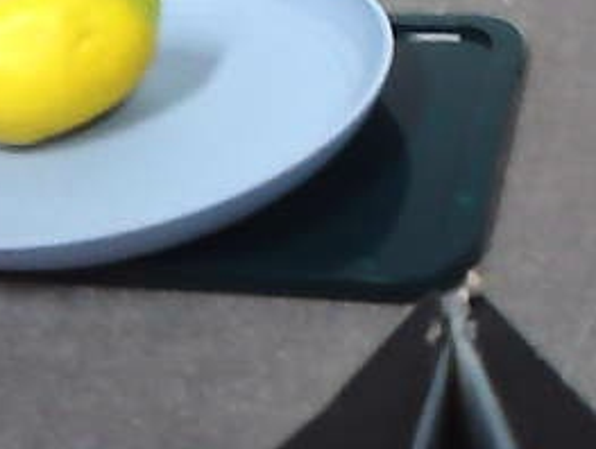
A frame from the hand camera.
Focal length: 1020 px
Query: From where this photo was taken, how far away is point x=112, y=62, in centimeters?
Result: About 36.3 cm
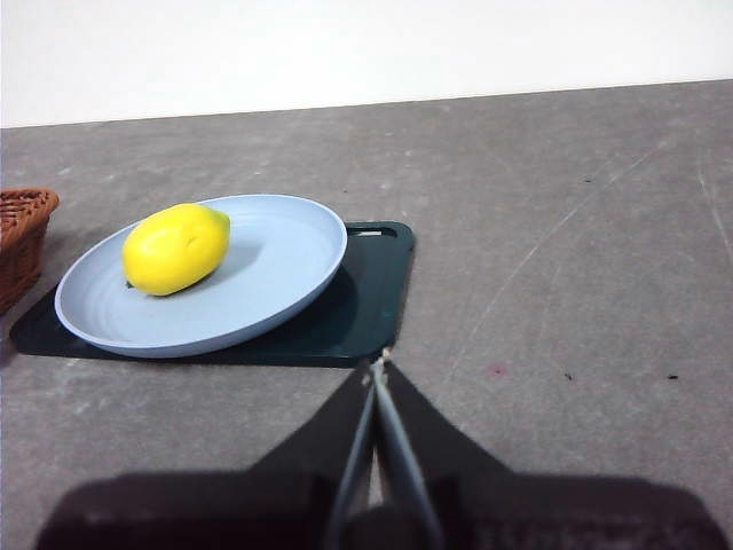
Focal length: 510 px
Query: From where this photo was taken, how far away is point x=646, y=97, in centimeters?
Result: About 63.0 cm
